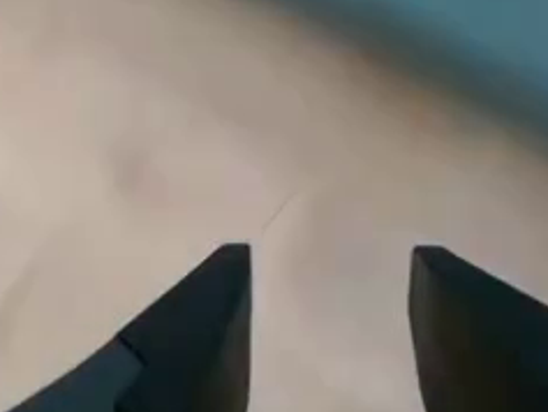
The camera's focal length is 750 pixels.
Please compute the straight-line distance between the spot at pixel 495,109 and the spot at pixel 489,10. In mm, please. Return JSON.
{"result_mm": 33}
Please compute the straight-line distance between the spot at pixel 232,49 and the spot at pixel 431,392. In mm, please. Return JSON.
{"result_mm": 151}
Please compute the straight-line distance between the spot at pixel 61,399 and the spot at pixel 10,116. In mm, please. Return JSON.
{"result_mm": 192}
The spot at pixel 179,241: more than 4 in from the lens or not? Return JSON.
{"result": true}
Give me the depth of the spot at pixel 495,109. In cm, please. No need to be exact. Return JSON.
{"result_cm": 20}
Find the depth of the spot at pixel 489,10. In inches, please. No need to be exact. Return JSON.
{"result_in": 7}
